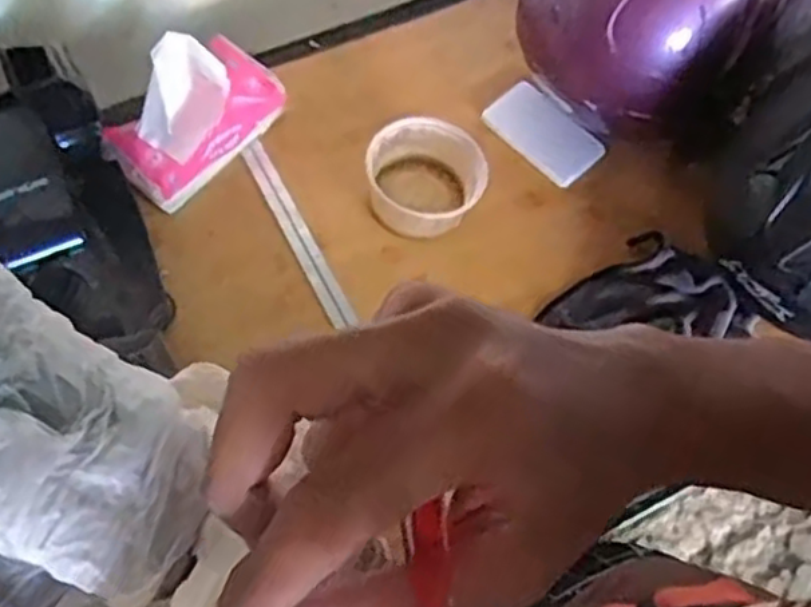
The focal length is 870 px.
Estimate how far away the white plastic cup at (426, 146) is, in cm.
87.4
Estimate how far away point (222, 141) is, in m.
0.808
